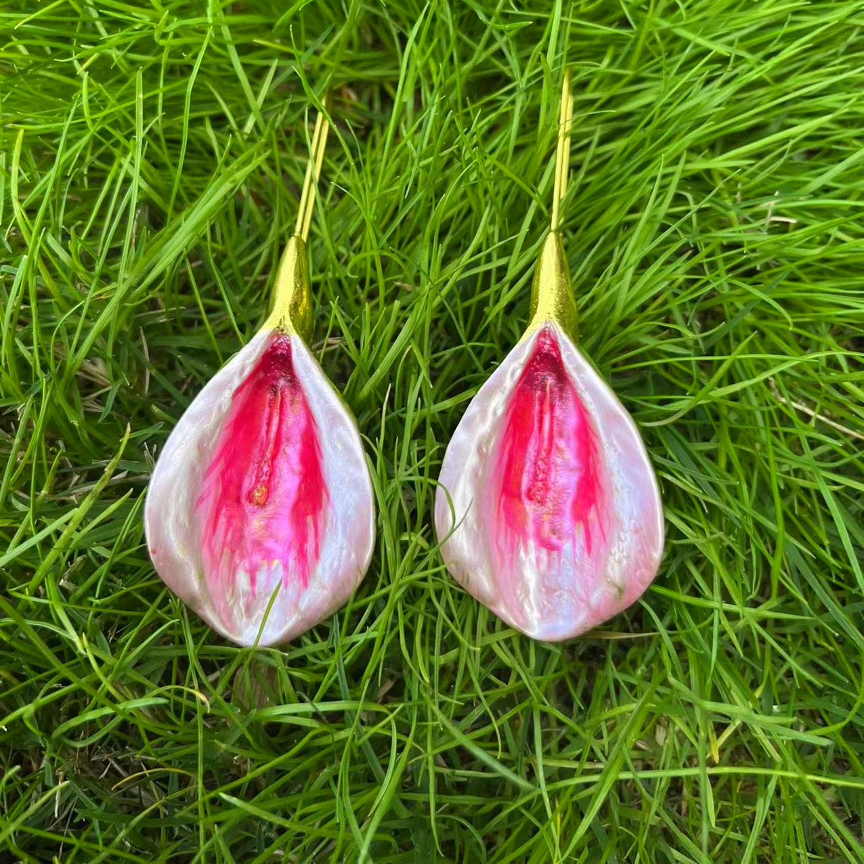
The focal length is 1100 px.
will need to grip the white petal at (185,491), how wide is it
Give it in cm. 2.3 centimetres
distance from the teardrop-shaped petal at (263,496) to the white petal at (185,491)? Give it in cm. 0.9 centimetres
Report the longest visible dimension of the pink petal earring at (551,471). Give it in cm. 5.9 centimetres
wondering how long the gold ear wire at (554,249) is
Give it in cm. 2.6 centimetres
